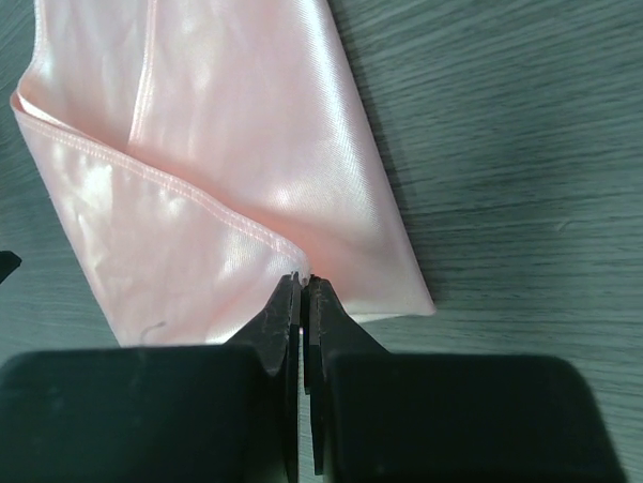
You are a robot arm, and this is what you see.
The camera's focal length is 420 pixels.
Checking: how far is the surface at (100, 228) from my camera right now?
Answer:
Approximately 25.6 cm
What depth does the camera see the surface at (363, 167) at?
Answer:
Approximately 14.8 cm
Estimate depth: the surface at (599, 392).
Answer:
Approximately 12.5 cm
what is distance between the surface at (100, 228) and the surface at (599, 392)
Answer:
Approximately 26.2 cm
